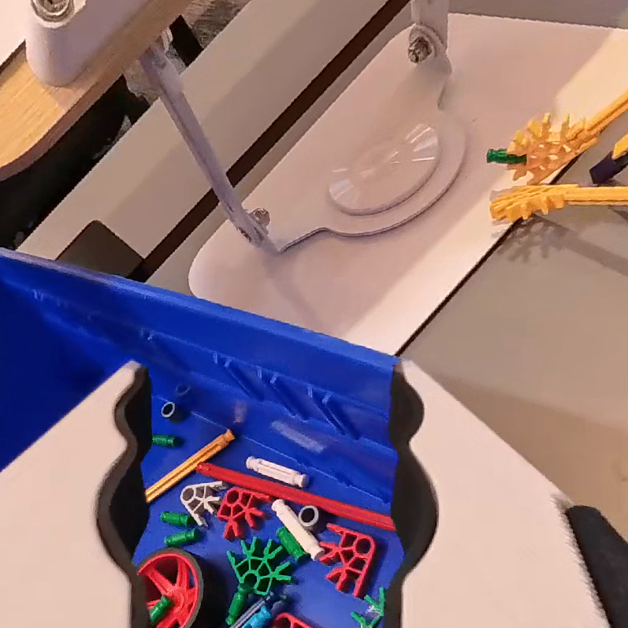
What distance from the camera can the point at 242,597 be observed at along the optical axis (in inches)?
9.34

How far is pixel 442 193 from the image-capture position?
33.2cm

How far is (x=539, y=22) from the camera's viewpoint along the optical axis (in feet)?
1.25

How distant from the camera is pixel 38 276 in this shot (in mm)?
293
